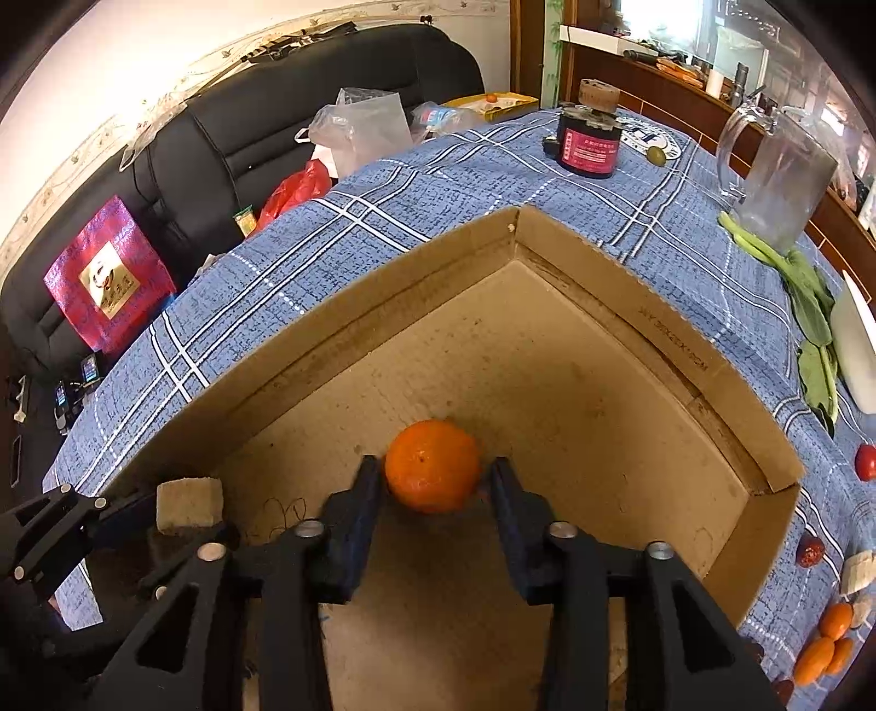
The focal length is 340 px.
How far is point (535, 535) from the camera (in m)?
0.08
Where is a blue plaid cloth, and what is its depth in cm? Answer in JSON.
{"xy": [649, 215], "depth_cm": 20.5}
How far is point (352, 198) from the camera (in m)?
0.21
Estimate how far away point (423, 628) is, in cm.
10.1
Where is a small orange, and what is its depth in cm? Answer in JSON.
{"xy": [433, 470], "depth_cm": 10.5}
